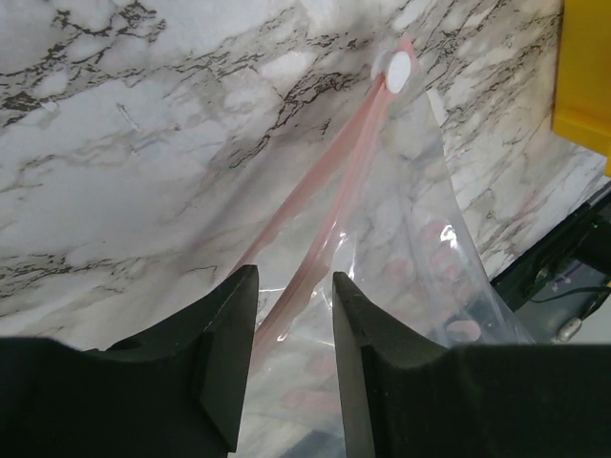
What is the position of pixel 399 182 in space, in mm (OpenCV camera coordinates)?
(55, -31, 226)

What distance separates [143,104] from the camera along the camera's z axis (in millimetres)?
124

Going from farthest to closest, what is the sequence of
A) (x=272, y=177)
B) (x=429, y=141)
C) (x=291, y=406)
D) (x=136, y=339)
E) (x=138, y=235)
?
(x=291, y=406), (x=429, y=141), (x=272, y=177), (x=138, y=235), (x=136, y=339)

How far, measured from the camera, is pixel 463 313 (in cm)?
41.1

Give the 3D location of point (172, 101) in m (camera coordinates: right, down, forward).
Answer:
(-0.047, -0.046, 0.129)

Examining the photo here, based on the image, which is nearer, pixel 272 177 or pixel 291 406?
pixel 272 177

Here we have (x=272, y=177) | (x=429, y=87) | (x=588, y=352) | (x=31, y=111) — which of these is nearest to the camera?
(x=588, y=352)

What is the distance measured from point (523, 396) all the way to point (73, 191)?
139mm

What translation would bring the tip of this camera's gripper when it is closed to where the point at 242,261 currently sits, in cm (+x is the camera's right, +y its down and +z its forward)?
(-2.3, -0.6, 1.8)

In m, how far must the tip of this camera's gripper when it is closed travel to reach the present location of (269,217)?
0.044

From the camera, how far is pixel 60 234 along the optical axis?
131 millimetres

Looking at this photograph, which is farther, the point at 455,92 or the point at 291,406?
the point at 291,406

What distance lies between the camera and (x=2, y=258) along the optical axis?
0.124m

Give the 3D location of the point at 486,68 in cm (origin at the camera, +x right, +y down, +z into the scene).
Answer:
(10.4, -9.6, 21.5)

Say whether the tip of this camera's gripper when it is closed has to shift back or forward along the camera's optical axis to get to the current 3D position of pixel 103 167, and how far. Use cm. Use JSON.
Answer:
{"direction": "back", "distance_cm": 2.2}

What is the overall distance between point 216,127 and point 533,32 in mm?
205

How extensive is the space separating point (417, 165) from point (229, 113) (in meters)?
0.128

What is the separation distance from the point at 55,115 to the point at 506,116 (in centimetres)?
26.1

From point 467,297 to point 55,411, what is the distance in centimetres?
41.0

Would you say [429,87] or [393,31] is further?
[429,87]

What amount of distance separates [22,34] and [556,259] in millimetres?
580

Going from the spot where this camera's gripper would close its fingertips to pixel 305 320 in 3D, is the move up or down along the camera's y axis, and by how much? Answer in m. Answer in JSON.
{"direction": "down", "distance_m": 0.038}

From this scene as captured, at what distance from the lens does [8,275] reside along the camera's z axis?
0.128 metres

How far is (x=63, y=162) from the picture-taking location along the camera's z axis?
11.9 centimetres

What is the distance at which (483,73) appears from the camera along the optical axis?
0.710 ft

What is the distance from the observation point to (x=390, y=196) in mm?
228

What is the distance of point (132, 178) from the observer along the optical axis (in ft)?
0.442
